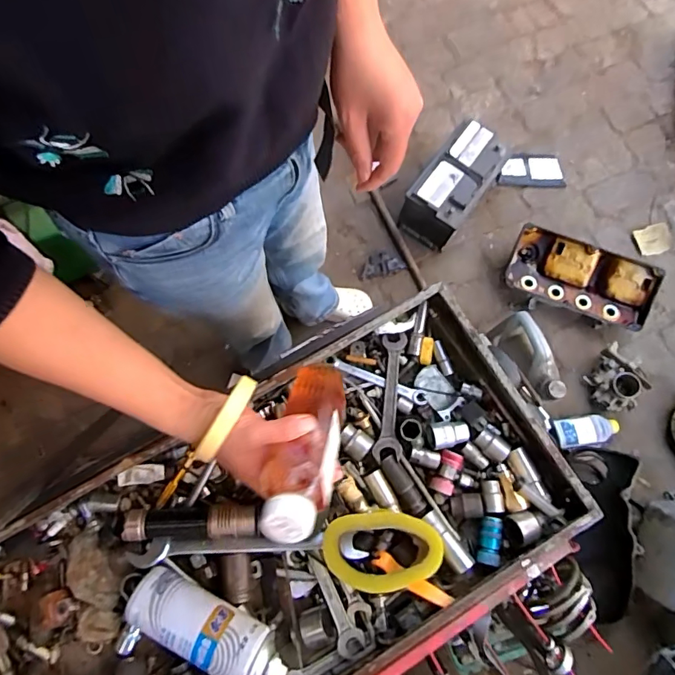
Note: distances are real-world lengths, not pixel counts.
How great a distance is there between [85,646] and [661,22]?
2347 millimetres

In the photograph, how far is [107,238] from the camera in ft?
1.37

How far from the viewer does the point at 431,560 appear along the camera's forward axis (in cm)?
54.5

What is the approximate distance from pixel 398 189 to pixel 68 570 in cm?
125.0

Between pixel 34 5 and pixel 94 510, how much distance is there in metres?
0.57

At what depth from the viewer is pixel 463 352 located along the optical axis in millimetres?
652

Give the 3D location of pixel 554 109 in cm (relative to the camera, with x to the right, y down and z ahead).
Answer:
(71.1, -74.6, 155.7)

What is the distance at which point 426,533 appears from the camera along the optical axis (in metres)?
0.55

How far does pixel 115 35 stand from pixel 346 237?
1.28 meters

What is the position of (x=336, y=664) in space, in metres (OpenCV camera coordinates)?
(-0.001, 0.391, 0.569)

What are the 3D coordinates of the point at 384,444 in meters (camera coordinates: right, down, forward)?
(0.061, 0.139, 0.617)

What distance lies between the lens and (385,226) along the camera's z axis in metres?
1.44

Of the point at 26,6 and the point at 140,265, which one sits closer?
the point at 26,6

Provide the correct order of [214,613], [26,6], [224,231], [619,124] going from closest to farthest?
1. [26,6]
2. [224,231]
3. [214,613]
4. [619,124]

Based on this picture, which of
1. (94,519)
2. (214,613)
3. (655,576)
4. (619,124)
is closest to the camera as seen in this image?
(214,613)

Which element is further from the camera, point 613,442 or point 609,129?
point 609,129

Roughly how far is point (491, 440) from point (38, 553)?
0.58 m

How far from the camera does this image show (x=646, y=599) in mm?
1084

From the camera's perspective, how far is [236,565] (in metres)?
0.57

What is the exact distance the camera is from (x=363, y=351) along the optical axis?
0.65 meters

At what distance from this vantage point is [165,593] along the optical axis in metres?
0.53

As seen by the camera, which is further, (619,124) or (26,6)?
(619,124)

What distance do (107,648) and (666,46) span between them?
7.379ft
